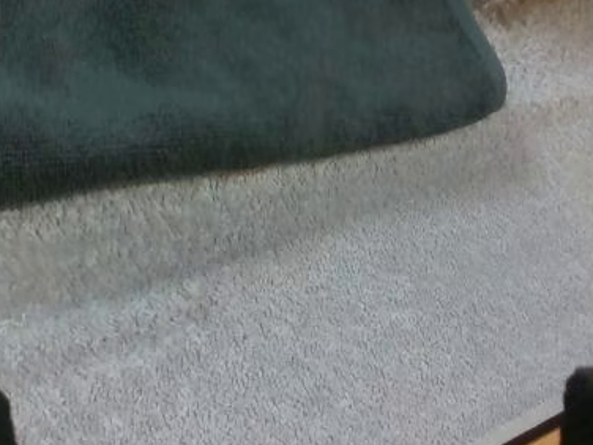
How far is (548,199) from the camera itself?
0.470m

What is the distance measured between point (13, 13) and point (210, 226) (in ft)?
0.362

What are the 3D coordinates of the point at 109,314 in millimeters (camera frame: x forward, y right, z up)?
(345, -67, -33)

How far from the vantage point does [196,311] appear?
36.2 centimetres

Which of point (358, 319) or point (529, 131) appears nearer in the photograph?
point (358, 319)

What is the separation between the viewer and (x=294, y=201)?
398 millimetres

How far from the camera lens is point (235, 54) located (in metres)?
0.403

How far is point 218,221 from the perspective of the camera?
378 millimetres

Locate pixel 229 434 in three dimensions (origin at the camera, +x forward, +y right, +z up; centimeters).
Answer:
(35.4, -2.5, -7.8)

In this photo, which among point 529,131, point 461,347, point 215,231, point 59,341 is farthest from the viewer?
point 529,131

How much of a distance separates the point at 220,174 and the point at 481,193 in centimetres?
13.4

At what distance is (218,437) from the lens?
1.151ft

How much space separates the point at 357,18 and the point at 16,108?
0.548ft

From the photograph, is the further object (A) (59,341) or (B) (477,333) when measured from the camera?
(B) (477,333)

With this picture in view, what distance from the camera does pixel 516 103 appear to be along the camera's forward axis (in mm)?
478

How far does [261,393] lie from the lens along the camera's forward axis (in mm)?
365

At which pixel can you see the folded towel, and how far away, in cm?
(123, 30), 38.1 cm

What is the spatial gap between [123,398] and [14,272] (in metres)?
0.059
